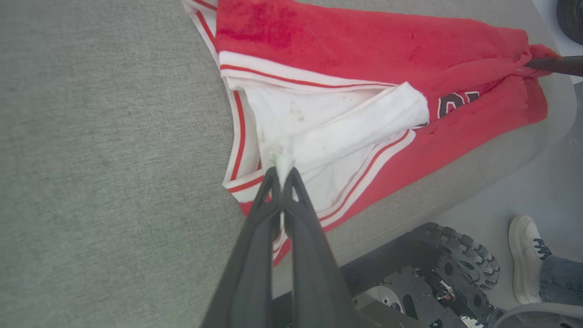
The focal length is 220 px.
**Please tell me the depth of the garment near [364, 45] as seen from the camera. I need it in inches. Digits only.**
8.0

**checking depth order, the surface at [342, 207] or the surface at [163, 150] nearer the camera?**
surface at [163, 150]

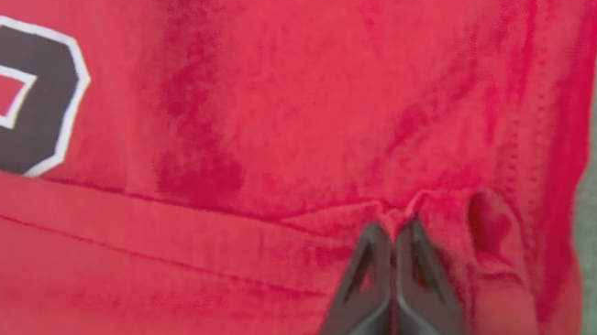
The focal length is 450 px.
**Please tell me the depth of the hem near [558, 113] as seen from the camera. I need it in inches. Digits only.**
3.5

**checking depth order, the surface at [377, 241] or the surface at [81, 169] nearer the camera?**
surface at [377, 241]

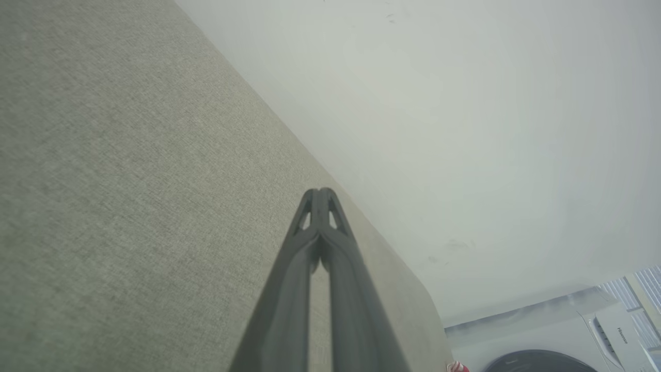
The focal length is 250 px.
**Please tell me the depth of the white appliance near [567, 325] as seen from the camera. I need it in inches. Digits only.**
37.0

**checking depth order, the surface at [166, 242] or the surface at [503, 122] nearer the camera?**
surface at [166, 242]

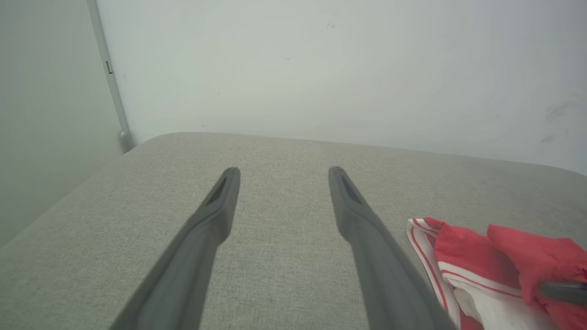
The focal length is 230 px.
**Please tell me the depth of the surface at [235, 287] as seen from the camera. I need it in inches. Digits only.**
8.4

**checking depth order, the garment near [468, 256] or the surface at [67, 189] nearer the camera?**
garment near [468, 256]

